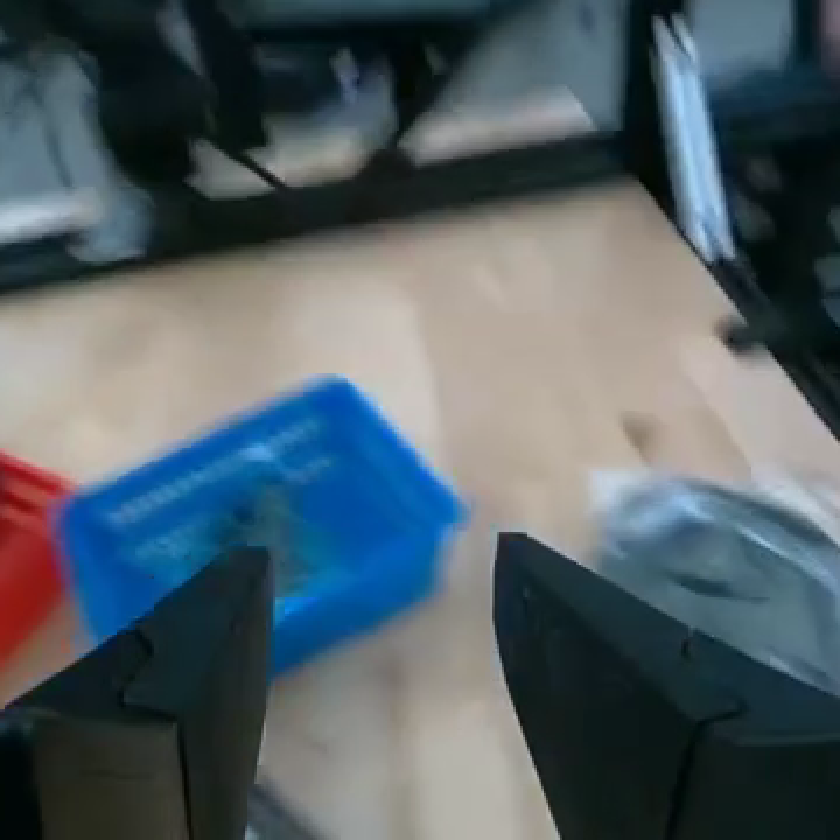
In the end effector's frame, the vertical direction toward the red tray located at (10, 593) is down.
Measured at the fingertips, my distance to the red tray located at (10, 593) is 30.3 centimetres.
